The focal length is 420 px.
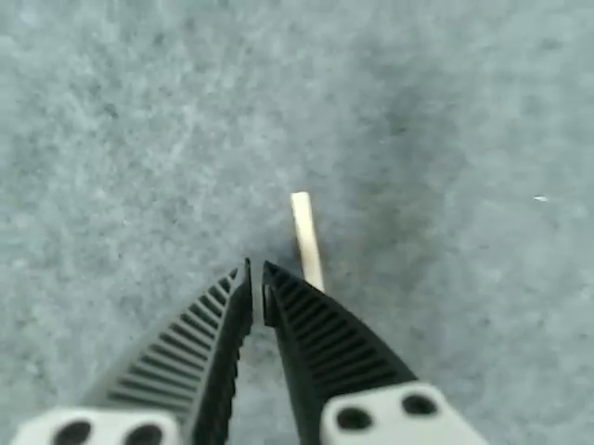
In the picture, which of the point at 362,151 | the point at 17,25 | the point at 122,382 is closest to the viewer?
the point at 122,382

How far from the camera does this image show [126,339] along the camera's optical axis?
138mm

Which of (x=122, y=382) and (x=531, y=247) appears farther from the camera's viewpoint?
(x=531, y=247)

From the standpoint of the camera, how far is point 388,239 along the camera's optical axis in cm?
15.9

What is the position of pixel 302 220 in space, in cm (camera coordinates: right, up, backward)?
(0.2, 0.1, -14.7)

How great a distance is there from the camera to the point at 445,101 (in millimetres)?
156

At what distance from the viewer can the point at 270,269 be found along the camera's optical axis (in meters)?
0.12

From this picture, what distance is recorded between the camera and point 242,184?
0.459 ft

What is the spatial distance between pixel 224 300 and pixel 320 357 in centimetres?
3.2

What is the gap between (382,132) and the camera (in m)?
0.15

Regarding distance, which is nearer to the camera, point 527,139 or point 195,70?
point 195,70

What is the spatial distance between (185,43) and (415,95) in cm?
8.1

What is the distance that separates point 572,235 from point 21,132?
0.21 m

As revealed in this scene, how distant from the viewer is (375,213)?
6.11 inches

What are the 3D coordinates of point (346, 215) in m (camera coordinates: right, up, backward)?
(0.018, 0.003, -0.152)

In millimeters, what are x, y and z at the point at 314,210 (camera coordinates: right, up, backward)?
(7, 5, -148)

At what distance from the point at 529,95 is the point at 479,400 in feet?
0.43

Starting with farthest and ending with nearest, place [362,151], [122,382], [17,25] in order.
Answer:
[362,151] → [17,25] → [122,382]

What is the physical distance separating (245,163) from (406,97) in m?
0.06

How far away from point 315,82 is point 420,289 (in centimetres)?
8.9

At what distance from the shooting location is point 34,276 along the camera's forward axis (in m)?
0.13

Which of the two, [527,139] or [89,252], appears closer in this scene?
[89,252]

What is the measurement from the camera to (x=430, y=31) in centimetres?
14.9
